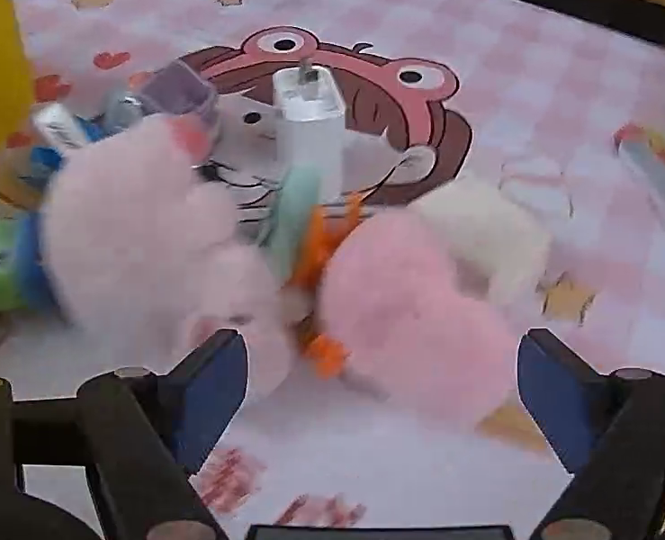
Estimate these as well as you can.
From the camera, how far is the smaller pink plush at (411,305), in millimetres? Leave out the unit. 220
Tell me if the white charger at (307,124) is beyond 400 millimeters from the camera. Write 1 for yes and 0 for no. 0
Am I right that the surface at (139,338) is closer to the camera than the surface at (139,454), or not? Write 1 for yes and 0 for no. 0
